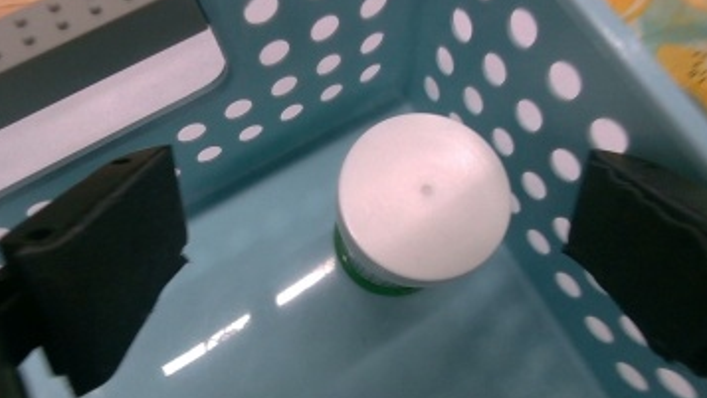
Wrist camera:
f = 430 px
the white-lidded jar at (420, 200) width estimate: 0.04 m
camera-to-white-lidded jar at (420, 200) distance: 0.10 m
